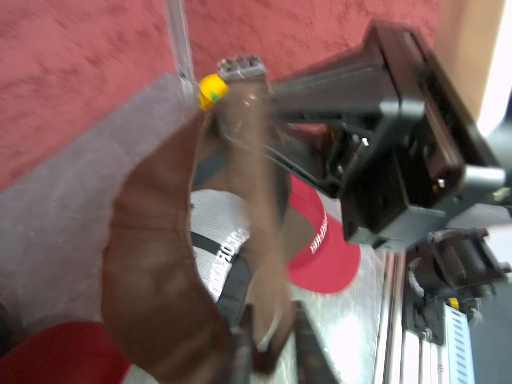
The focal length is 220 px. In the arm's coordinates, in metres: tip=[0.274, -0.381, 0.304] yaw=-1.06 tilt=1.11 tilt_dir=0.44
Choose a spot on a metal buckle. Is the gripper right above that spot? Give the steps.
Metal buckle: pixel (241, 66)
Going straight down, the gripper lands at: (273, 312)
Offset right in the image ≈ -0.022 m
Offset up in the image ≈ 0.079 m
Image right, in the arm's axes = (cos(yaw), sin(yaw)) = (cos(-1.06), sin(-1.06)) = (0.489, -0.872)
Image up, in the arm's axes = (-sin(yaw), cos(yaw)) = (0.872, 0.489)
Move = offset right * image right + offset up * image up = -0.022 * (0.489, -0.872) + 0.079 * (0.872, 0.489) = (0.058, 0.058) m
Goal = tip + move = (0.274, -0.381) + (0.058, 0.058) = (0.332, -0.323) m
Distance to move = sqrt(0.058^2 + 0.058^2) = 0.082 m
Lined up (within 0.02 m)? 0.082 >= 0.02, so no
